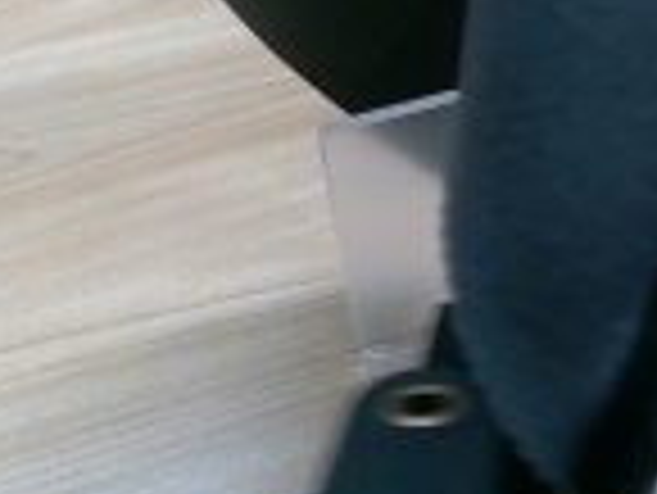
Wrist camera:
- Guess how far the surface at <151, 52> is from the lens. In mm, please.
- Its depth is about 311 millimeters.
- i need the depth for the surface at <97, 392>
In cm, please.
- It's 23 centimeters away.
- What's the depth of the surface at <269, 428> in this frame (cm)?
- Its depth is about 22 centimeters.
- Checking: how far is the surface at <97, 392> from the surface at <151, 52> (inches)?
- 5 inches or so.
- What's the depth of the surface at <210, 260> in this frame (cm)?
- The surface at <210, 260> sits about 25 centimeters away.
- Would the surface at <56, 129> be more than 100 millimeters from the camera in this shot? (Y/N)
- Y
